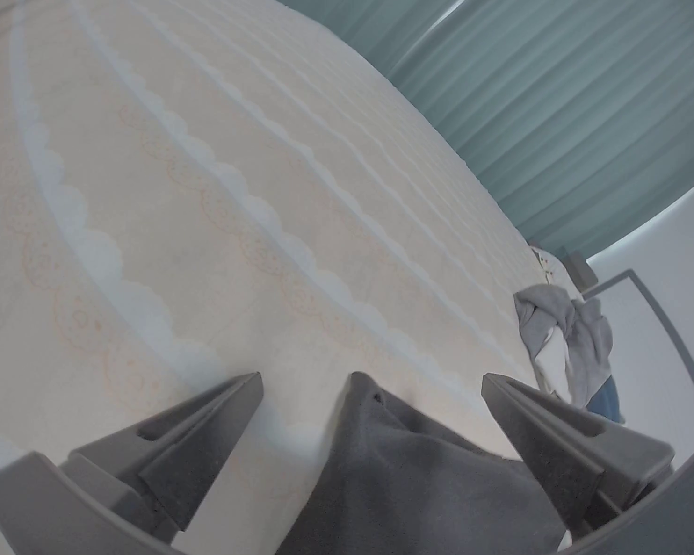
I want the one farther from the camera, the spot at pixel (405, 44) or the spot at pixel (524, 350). The spot at pixel (405, 44).
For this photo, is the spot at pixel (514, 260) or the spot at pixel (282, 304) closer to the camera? The spot at pixel (282, 304).
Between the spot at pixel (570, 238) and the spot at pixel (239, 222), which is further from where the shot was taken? The spot at pixel (570, 238).
